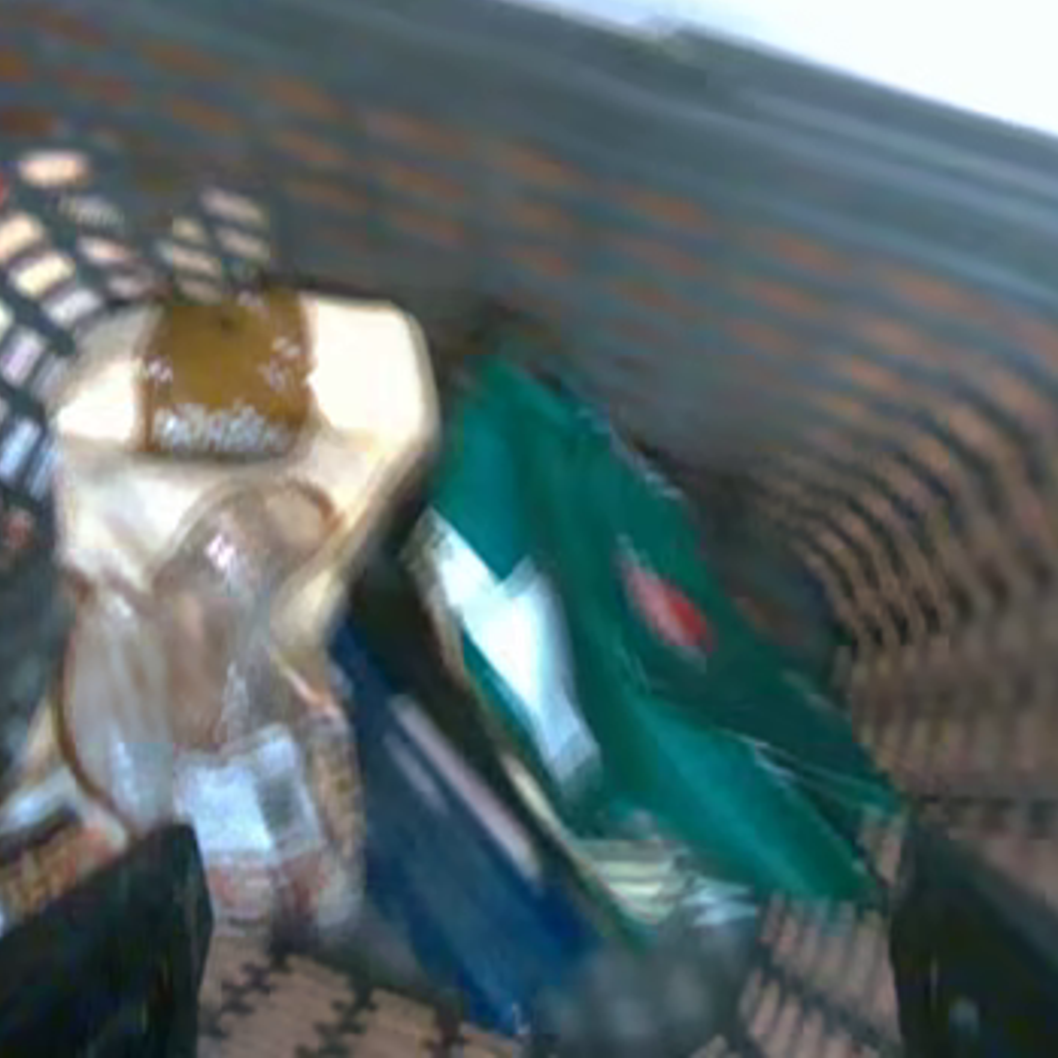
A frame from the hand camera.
Input: To centre the basket at pixel (995,395) in a zoomed-in view, which direction should the image itself be dragged, left or right?
Output: left
Input: If the basket at pixel (995,395) gets towed away from the middle of the image, which side goes last, right or left?
Output: left
